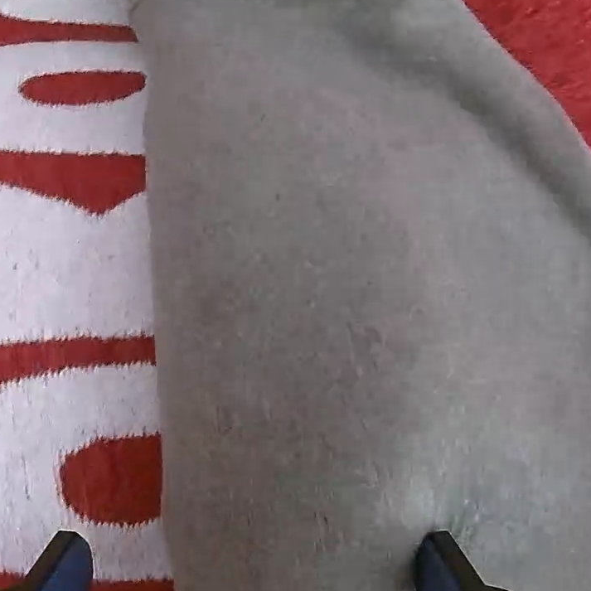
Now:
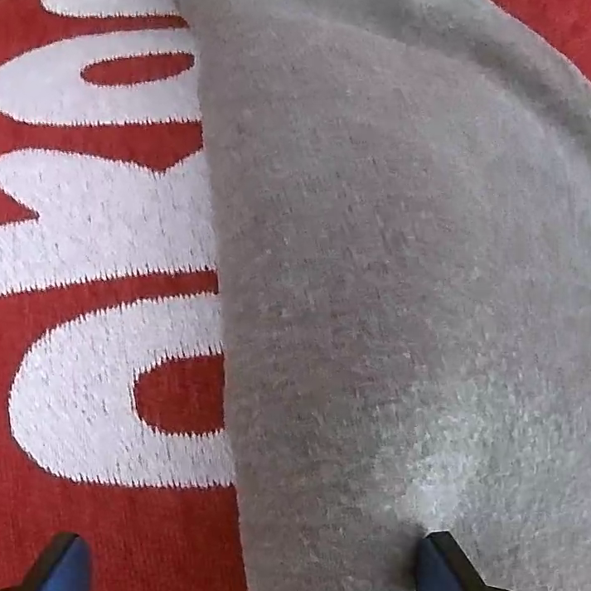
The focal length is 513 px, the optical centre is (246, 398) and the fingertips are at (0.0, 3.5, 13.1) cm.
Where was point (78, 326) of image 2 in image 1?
out of view
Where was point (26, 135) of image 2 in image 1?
out of view
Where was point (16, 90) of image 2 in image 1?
out of view
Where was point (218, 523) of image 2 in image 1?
out of view
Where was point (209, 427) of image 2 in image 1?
[142, 516]
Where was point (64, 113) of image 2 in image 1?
out of view
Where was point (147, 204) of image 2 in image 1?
[79, 253]
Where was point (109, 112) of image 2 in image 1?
[46, 137]
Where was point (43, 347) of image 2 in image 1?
out of view
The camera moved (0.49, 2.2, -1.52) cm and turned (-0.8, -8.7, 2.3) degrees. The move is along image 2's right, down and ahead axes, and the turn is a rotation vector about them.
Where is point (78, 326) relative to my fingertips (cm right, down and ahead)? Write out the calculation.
Match in image 1: out of view, so can't triangulate
Depth by eye ≈ 15.0 cm
Right of the camera ≈ -5.2 cm
Down from the camera ≈ -2.2 cm
Offset = (right, down, depth) - fingertips = (-5.2, -2.2, 15.0) - (0.0, 3.5, 13.1) = (-5.2, -5.7, 1.9) cm
Would the fingertips close on that exact spot? no
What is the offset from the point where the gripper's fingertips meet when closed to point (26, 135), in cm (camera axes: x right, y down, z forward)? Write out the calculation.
Match in image 1: out of view, so can't triangulate
Depth by eye ≈ 15.9 cm
Right of the camera ≈ -8.1 cm
Down from the camera ≈ -9.7 cm
Offset = (right, down, depth) - fingertips = (-8.1, -9.7, 15.9) - (0.0, 3.5, 13.1) = (-8.1, -13.2, 2.8) cm
Would the fingertips close on that exact spot? no
